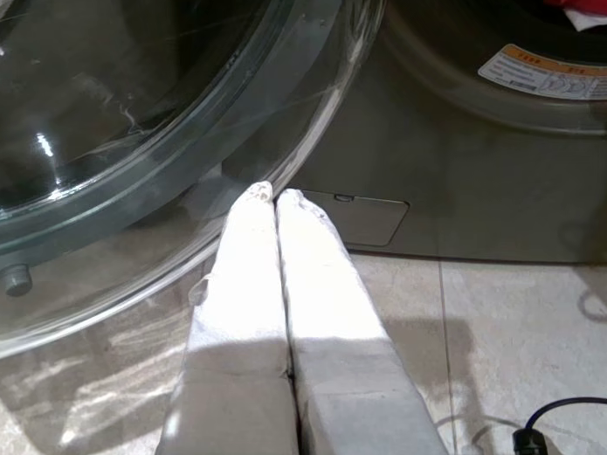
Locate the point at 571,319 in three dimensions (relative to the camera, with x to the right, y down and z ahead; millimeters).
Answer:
(358, 125, 831)

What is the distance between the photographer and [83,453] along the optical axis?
0.646 metres

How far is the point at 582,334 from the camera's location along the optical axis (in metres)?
0.820

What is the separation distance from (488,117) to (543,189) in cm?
15.6

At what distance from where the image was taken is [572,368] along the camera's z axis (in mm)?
792

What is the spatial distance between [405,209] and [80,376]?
461 mm

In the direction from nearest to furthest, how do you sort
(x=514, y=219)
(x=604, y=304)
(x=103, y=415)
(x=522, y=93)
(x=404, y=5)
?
1. (x=404, y=5)
2. (x=522, y=93)
3. (x=103, y=415)
4. (x=514, y=219)
5. (x=604, y=304)

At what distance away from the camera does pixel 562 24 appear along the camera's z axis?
0.544 metres

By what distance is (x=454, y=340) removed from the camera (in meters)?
0.791

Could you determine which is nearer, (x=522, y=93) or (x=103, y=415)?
(x=522, y=93)

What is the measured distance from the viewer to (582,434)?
2.449ft

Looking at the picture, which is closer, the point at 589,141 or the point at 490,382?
the point at 589,141

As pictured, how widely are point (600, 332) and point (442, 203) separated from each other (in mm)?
305

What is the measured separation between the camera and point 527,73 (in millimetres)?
586

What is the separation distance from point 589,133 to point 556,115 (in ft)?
0.124

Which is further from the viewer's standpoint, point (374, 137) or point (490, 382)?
point (490, 382)

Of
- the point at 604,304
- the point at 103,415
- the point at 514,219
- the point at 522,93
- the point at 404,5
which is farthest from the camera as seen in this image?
the point at 604,304

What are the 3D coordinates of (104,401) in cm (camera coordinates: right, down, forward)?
(-25.2, 21.8, 68.2)

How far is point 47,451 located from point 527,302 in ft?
2.174

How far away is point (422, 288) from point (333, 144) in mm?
293

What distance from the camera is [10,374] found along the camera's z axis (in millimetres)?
682

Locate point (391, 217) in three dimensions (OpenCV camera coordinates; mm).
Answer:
(105, -12, 747)

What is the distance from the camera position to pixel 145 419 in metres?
0.678
